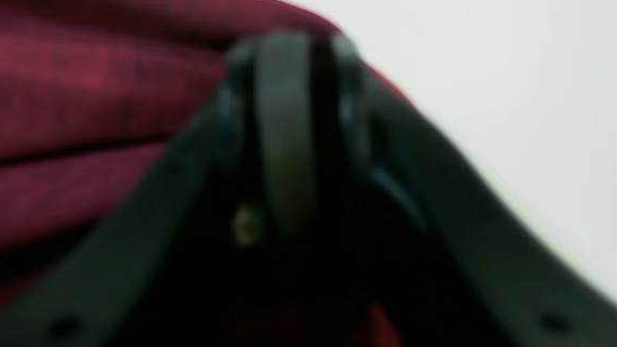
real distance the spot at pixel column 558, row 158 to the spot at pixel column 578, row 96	1.6cm
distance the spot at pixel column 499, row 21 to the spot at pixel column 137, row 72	8.1cm
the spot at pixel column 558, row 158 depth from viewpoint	12.6cm
